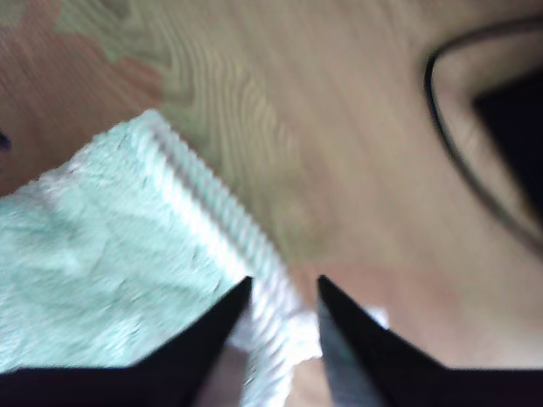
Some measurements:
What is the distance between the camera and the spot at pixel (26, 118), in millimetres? It's about 205 mm away.
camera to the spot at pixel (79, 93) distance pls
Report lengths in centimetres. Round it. Around 21 cm.
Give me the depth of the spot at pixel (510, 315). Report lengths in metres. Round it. It's roughly 0.22 m from the lens.
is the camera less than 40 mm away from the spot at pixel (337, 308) nope
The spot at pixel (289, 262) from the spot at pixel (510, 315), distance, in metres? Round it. roughly 0.13 m
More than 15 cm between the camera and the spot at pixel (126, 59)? yep
